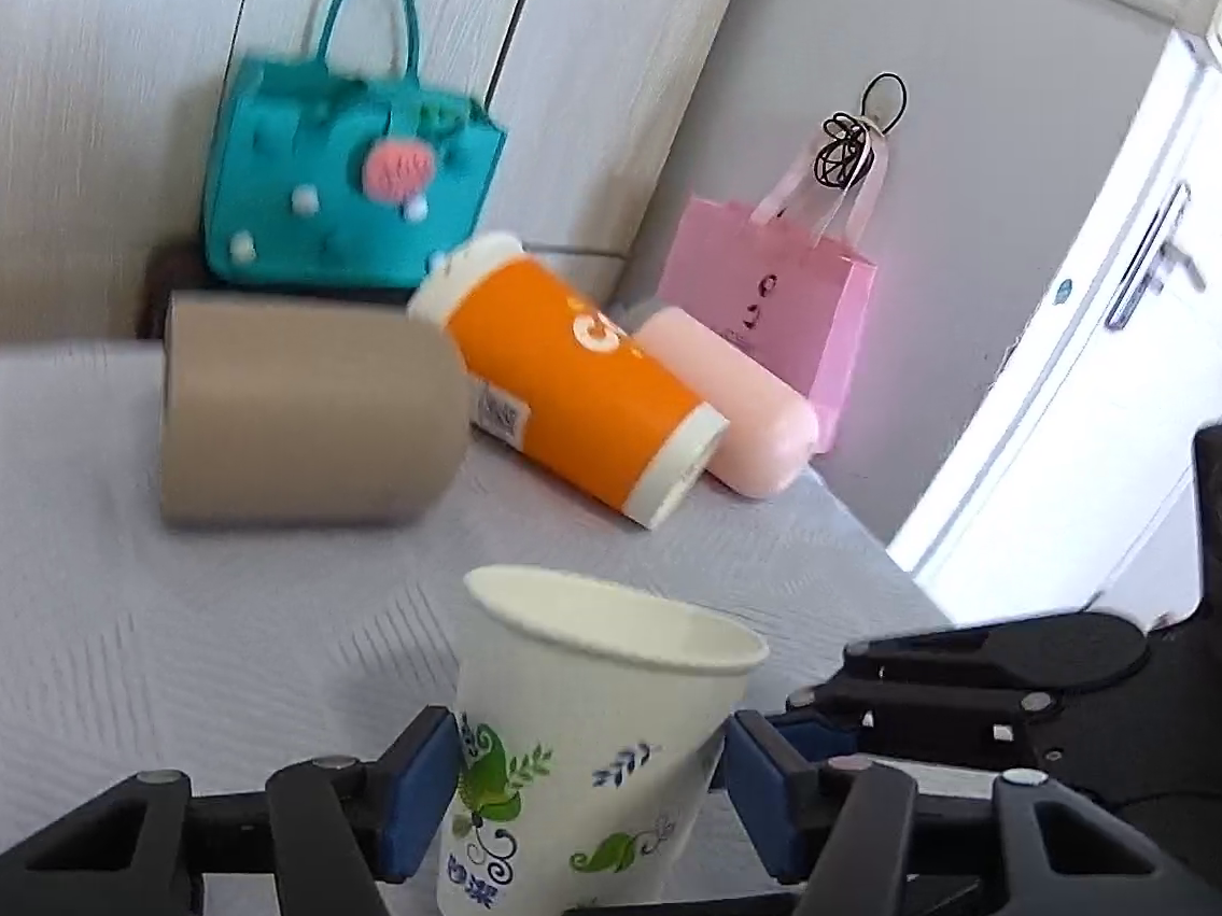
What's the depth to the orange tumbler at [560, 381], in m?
The distance between the camera and the orange tumbler at [560, 381] comes out to 0.318 m.

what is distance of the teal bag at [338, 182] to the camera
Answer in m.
The teal bag at [338, 182] lies at roughly 0.696 m from the camera.

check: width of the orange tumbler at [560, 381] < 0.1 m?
yep

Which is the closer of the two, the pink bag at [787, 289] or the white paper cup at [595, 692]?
Measured from the camera, the closer of the pink bag at [787, 289] and the white paper cup at [595, 692] is the white paper cup.

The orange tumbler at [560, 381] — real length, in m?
Taking its longest dimension, the orange tumbler at [560, 381] measures about 0.140 m.

